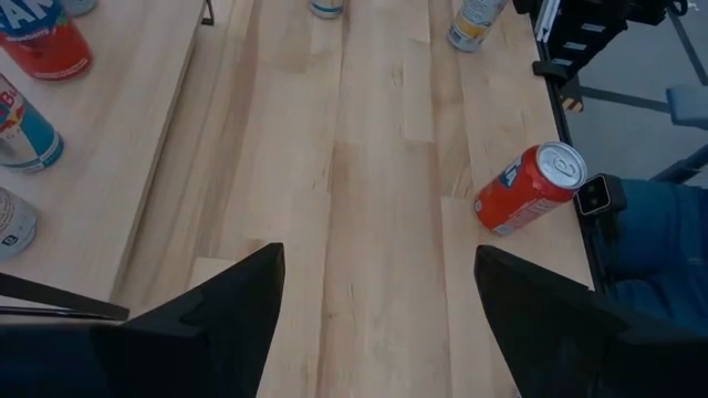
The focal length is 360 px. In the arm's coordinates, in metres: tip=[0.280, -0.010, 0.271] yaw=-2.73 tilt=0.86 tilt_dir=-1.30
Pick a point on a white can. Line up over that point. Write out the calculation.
White can: pixel (18, 216)
Spot straight below the gripper: (321, 357)
Gap right in the picture ≈ -0.255 m
Gap up in the picture ≈ 0.092 m
Picture right, in the arm's axes = (cos(yaw), sin(yaw)) = (cos(-2.73), sin(-2.73)) = (-0.916, -0.400)
Picture up, in the arm's axes = (-sin(yaw), cos(yaw)) = (0.400, -0.916)
Move = gap right * picture right + gap up * picture up = -0.255 * (-0.916, -0.400) + 0.092 * (0.400, -0.916) = (0.270, 0.018) m
New position = tip + move = (0.280, -0.010) + (0.270, 0.018) = (0.550, 0.008) m
Length of the move = sqrt(0.270^2 + 0.018^2) = 0.271 m
Lined up already (within 0.02 m)? 0.271 >= 0.02, so no
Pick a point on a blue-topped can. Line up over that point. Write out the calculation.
Blue-topped can: pixel (30, 138)
Spot straight below the gripper: (321, 357)
Gap right in the picture ≈ -0.262 m
Gap up in the picture ≈ 0.156 m
Picture right, in the arm's axes = (cos(yaw), sin(yaw)) = (cos(-2.73), sin(-2.73)) = (-0.916, -0.400)
Picture up, in the arm's axes = (-sin(yaw), cos(yaw)) = (0.400, -0.916)
Move = gap right * picture right + gap up * picture up = -0.262 * (-0.916, -0.400) + 0.156 * (0.400, -0.916) = (0.302, -0.038) m
New position = tip + move = (0.280, -0.010) + (0.302, -0.038) = (0.582, -0.048) m
Length of the move = sqrt(0.302^2 + (-0.038)^2) = 0.304 m
Lined up already (within 0.02 m)? 0.304 >= 0.02, so no
